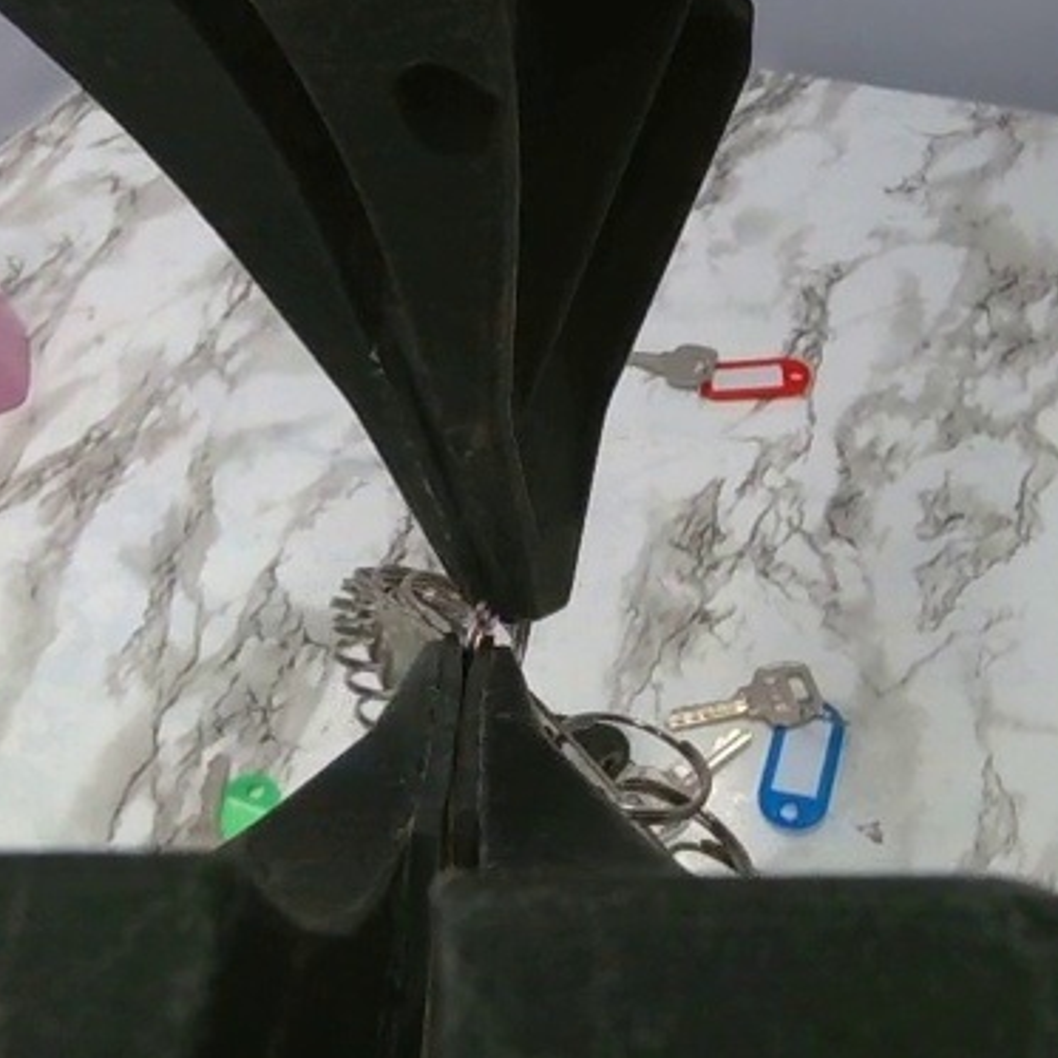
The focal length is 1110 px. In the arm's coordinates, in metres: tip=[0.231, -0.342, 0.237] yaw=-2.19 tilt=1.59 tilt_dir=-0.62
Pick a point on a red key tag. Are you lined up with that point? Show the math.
Red key tag: pixel (767, 378)
Going straight down, the gripper lands at: (470, 675)
Error right in the picture ~ 0.088 m
Error up in the picture ~ 0.279 m
Picture right, in the arm's axes = (cos(yaw), sin(yaw)) = (cos(-2.19), sin(-2.19)) = (-0.580, -0.814)
Picture up, in the arm's axes = (-sin(yaw), cos(yaw)) = (0.814, -0.580)
Move = error right * picture right + error up * picture up = 0.088 * (-0.580, -0.814) + 0.279 * (0.814, -0.580) = (0.176, -0.233) m
Goal = tip + move = (0.231, -0.342) + (0.176, -0.233) = (0.407, -0.575) m
Length of the move = sqrt(0.176**2 + (-0.233)**2) = 0.292 m
Lined up (within 0.02 m)? 0.292 >= 0.02, so no
